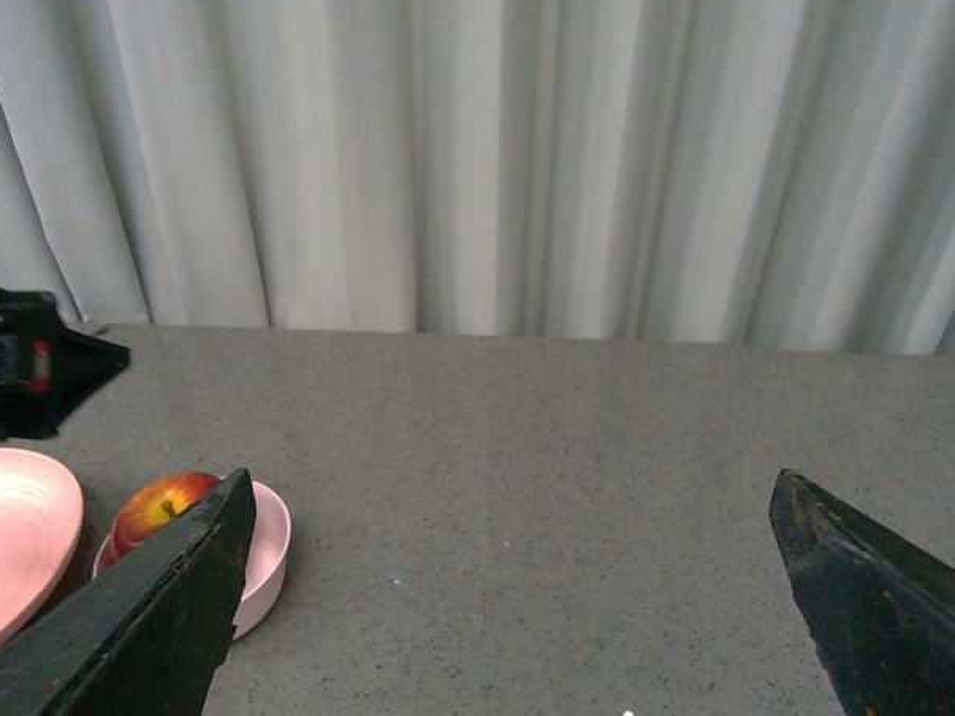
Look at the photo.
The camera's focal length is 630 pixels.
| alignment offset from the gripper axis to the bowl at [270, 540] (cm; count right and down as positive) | (-13.2, +26.5) |
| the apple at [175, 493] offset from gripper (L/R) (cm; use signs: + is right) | -18.0 |
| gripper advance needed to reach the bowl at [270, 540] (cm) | 23.1 |
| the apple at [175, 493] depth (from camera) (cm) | 39.3 |
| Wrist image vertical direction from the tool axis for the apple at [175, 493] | down |
